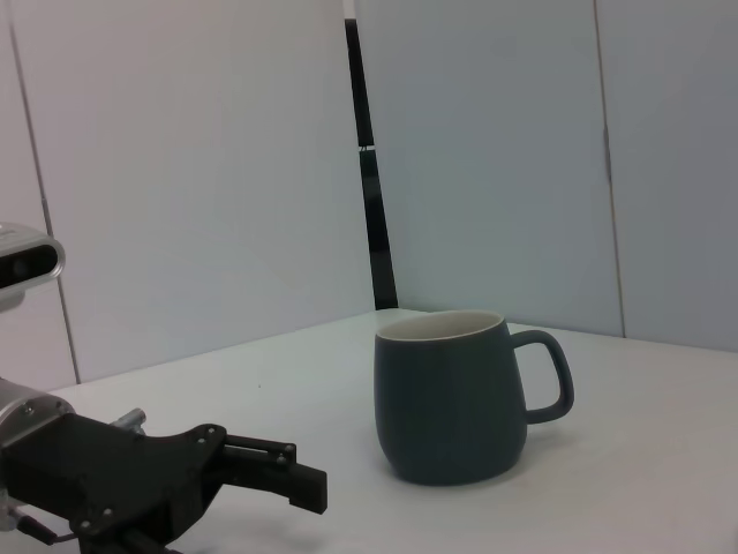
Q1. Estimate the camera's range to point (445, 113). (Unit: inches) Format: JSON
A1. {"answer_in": 33.6}

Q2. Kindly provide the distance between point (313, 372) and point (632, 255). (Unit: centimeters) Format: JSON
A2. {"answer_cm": 33.2}

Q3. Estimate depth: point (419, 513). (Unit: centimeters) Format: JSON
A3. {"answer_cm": 38.2}

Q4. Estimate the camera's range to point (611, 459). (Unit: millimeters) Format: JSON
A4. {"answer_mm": 418}

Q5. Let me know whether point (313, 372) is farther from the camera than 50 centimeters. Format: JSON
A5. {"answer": true}

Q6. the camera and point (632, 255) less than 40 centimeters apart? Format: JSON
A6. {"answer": false}

